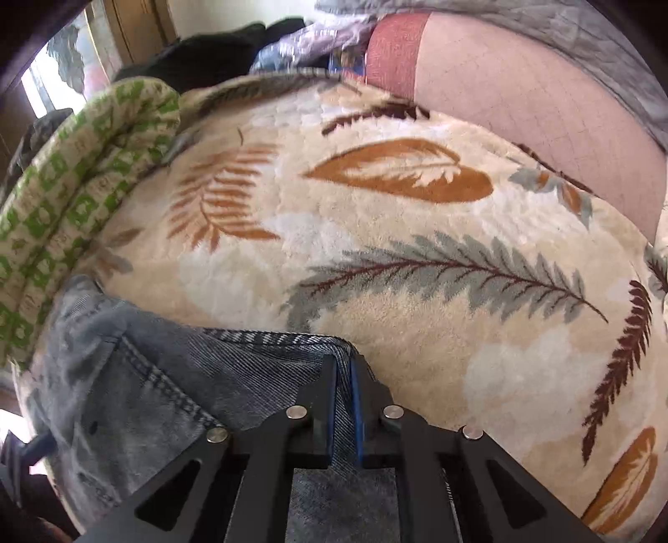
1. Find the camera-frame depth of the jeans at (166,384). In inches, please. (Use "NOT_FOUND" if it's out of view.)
4.0
